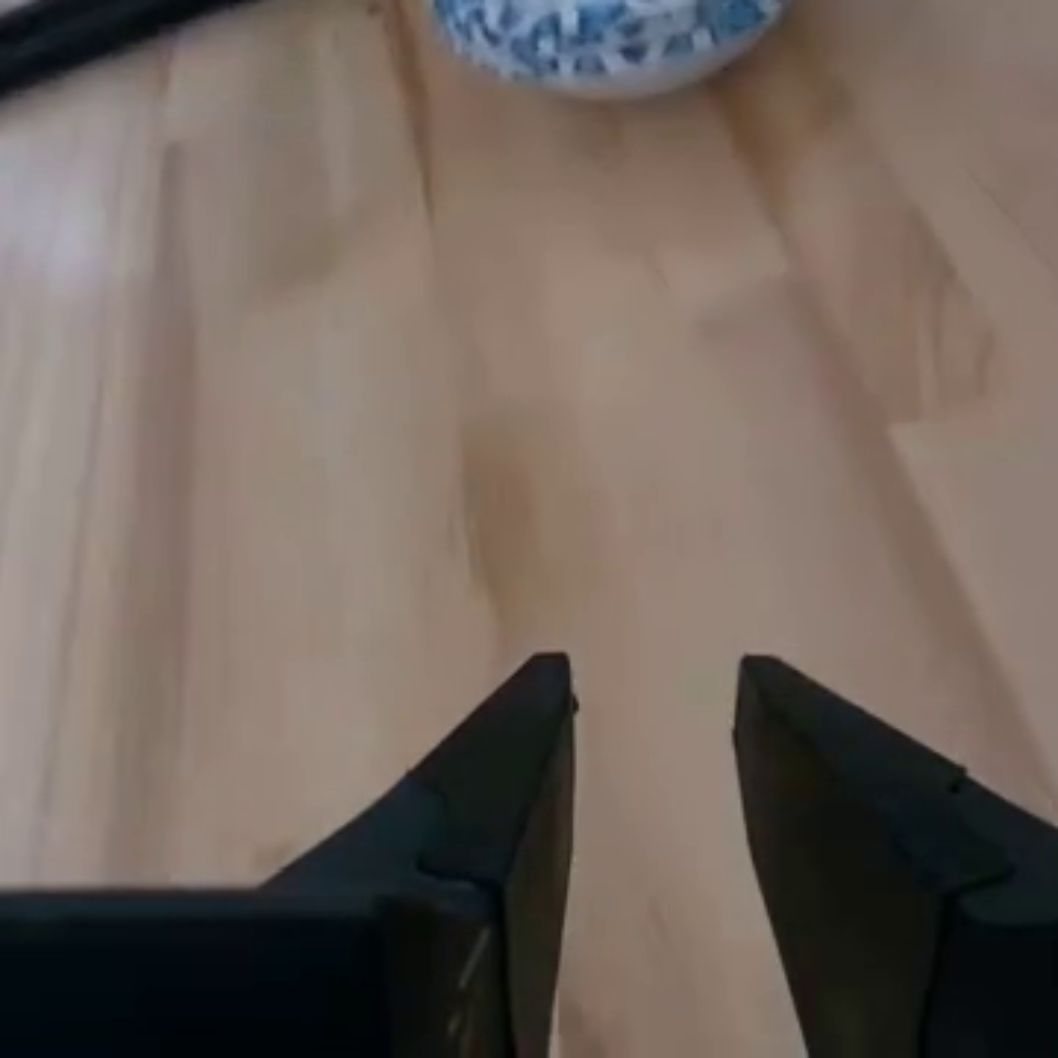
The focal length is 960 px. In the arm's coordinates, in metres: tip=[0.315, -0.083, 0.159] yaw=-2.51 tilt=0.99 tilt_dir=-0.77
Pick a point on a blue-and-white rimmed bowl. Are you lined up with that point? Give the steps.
Blue-and-white rimmed bowl: pixel (603, 48)
Spot straight below the gripper: (798, 975)
Gap right in the image ≈ -0.028 m
Gap up in the image ≈ 0.328 m
Image right, in the arm's axes = (cos(yaw), sin(yaw)) = (cos(-2.51), sin(-2.51)) = (-0.807, -0.590)
Image up, in the arm's axes = (-sin(yaw), cos(yaw)) = (0.590, -0.807)
Move = gap right × image right + gap up × image up = -0.028 × (-0.807, -0.590) + 0.328 × (0.590, -0.807) = (0.216, -0.248) m
Goal = tip + move = (0.315, -0.083) + (0.216, -0.248) = (0.531, -0.331) m
Distance to move = √(0.216² + (-0.248)²) = 0.329 m
Lined up (within 0.02 m)? 0.329 ≥ 0.02, so no
